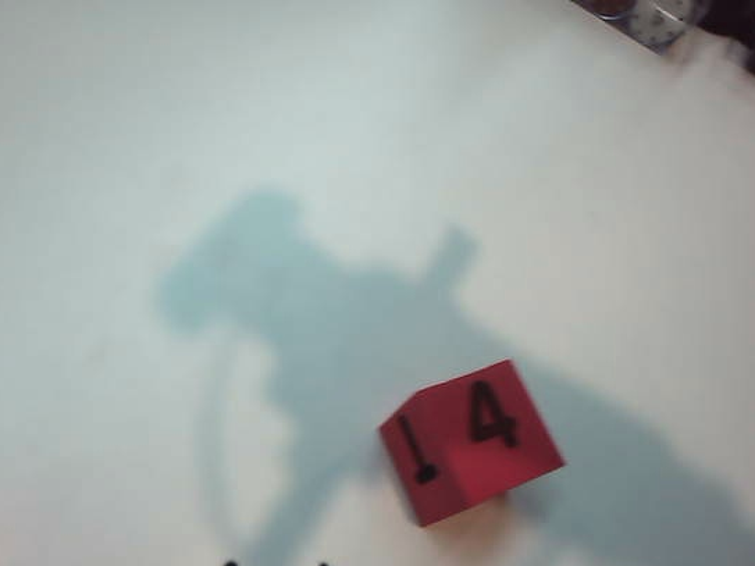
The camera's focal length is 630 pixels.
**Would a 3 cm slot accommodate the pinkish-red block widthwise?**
no

